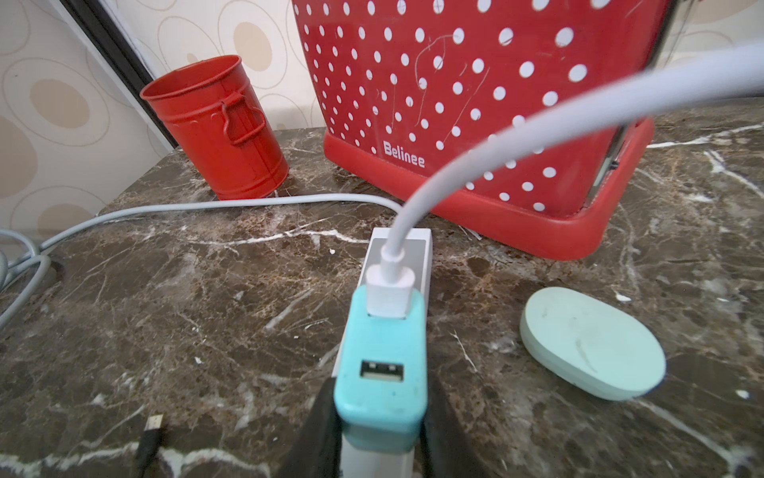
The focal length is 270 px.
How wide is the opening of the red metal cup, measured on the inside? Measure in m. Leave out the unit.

0.09

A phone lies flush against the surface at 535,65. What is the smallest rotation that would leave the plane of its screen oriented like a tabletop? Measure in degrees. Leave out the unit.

85

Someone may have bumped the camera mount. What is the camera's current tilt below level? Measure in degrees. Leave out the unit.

46

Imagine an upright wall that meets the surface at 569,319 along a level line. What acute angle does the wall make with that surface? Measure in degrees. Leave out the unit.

87

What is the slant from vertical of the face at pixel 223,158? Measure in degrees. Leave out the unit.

3

